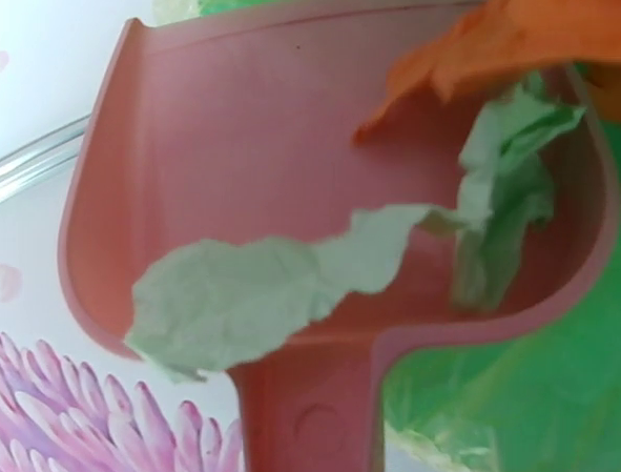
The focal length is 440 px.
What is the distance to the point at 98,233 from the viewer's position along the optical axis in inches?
4.43

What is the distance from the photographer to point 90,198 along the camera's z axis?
0.113 meters

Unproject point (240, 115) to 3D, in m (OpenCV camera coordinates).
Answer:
(-0.022, -0.039, 0.137)

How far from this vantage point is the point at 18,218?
39.4cm

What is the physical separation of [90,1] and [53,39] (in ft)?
0.157

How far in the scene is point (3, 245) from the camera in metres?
0.382

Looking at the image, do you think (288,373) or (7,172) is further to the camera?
(7,172)

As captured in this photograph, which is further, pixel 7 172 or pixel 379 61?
pixel 7 172

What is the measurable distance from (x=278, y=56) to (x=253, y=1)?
52 mm

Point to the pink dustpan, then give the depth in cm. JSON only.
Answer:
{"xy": [229, 158], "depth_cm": 13.3}

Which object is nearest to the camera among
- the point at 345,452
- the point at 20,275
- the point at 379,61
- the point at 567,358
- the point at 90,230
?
the point at 345,452

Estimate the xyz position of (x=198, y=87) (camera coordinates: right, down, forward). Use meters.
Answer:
(-0.039, -0.051, 0.143)

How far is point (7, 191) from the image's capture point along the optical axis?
1.267 feet

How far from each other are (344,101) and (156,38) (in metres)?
0.082

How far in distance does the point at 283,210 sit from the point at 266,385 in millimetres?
65

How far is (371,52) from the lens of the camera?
13.4cm

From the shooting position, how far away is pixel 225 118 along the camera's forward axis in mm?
137

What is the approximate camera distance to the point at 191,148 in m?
0.136
